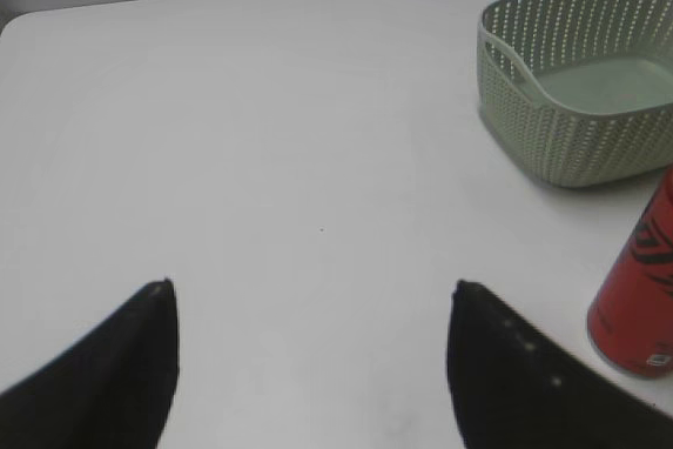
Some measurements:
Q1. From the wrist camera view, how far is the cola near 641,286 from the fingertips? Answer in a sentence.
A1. The gap is 24.6 cm.

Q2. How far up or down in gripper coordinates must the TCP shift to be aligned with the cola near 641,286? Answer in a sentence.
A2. It's 8.8 cm down in the gripper's frame.

